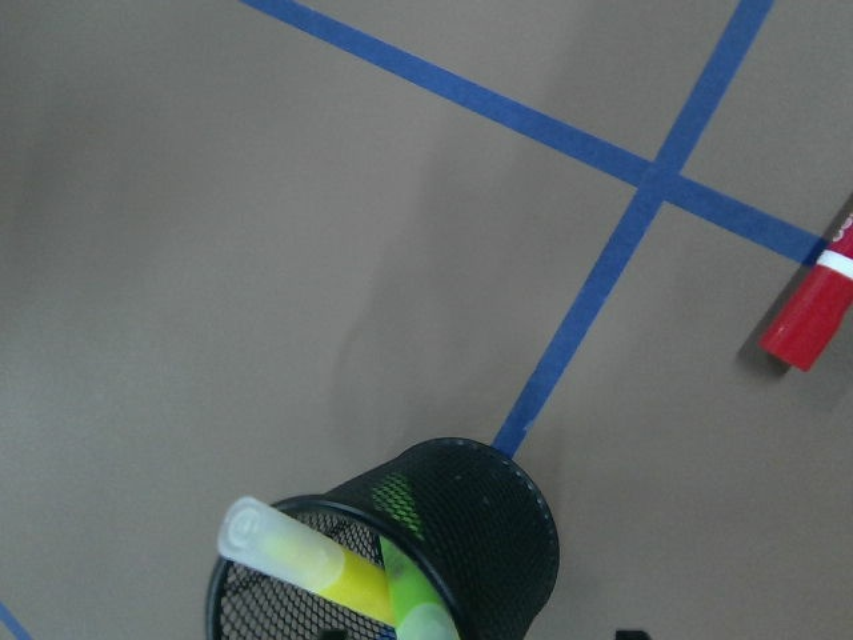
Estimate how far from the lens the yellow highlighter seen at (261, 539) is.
Depth: 15.5cm.
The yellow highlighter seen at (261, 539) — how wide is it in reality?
Something like 1.4cm.
